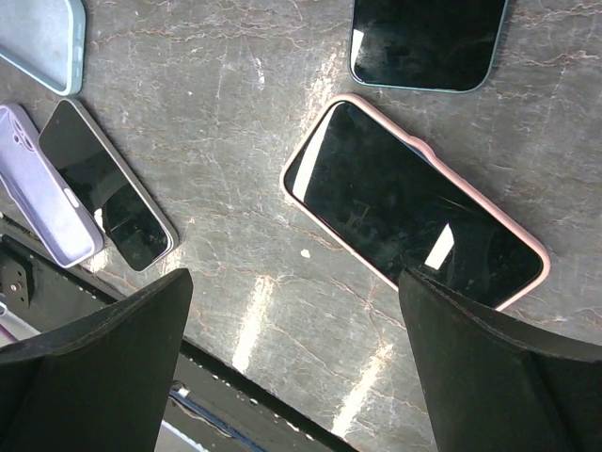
Determine the distance from the black phone at 73,143 to the dark phone at 367,185. I'd say 247 mm.
How wide is the dark phone at 367,185 where the fingers would close on it? I'd estimate 68 mm.
Estimate, in the real 3D scene, the distance from the pink-cased phone at 391,127 to the lilac phone case at 61,221. About 327 mm.
how long is the thing, the dark phone at 367,185 Best guess, 145 mm.
